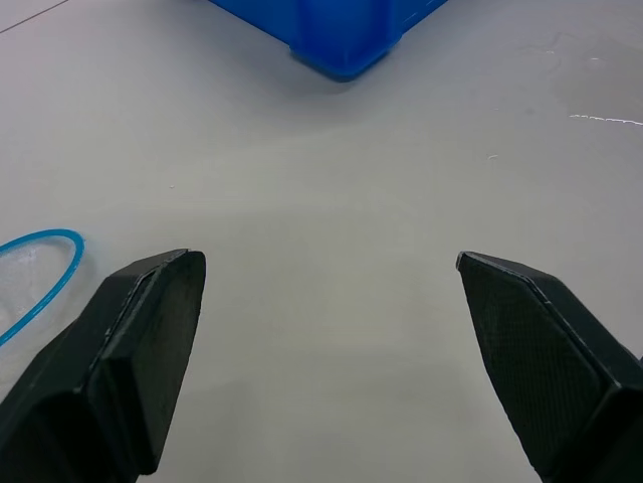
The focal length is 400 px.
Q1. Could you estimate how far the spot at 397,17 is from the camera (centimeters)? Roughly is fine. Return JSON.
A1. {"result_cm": 22}

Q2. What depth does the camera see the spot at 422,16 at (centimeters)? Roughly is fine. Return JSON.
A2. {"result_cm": 25}

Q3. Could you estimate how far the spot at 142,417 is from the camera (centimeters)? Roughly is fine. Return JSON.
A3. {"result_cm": 6}

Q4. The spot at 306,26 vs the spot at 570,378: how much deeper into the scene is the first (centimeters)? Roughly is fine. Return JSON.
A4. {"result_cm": 15}

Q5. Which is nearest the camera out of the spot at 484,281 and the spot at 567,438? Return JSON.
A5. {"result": "spot at 567,438"}

